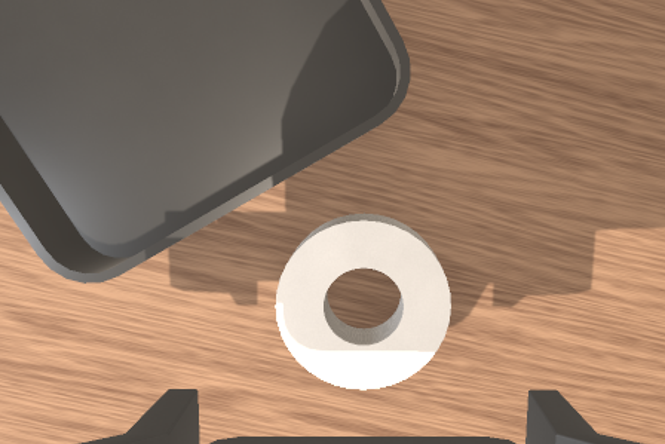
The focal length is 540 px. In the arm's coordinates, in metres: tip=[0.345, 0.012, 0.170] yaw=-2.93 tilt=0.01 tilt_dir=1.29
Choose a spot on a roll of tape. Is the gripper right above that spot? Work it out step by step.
Roll of tape: pixel (362, 346)
Spot straight below the gripper: (366, 318)
Error right in the image ≈ -0.001 m
Error up in the image ≈ -0.005 m
Image right, in the arm's axes = (cos(yaw), sin(yaw)) = (cos(-2.93), sin(-2.93)) = (-0.978, -0.210)
Image up, in the arm's axes = (-sin(yaw), cos(yaw)) = (0.210, -0.978)
Move = error right × image right + error up × image up = -0.001 × (-0.978, -0.210) + (-0.005) × (0.210, -0.978) = (0.000, 0.005) m
Target = tip + move = (0.345, 0.012) + (0.000, 0.005) = (0.345, 0.017) m
Distance to move = √(0.000² + 0.005²) = 0.005 m
Lined up (within 0.02 m)? 0.005 < 0.02, so yes
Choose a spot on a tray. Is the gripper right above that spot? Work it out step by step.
Tray: pixel (177, 79)
Spot straight below the gripper: (366, 318)
Error right in the image ≈ -0.076 m
Error up in the image ≈ 0.100 m
Image right, in the arm's axes = (cos(yaw), sin(yaw)) = (cos(-2.93), sin(-2.93)) = (-0.978, -0.210)
Image up, in the arm's axes = (-sin(yaw), cos(yaw)) = (0.210, -0.978)
Move = error right × image right + error up × image up = -0.076 × (-0.978, -0.210) + 0.100 × (0.210, -0.978) = (0.095, -0.082) m
Target = tip + move = (0.345, 0.012) + (0.095, -0.082) = (0.440, -0.070) m
Distance to move = √(0.095² + (-0.082)²) = 0.125 m
Lined up (within 0.02 m)? 0.125 ≥ 0.02, so no
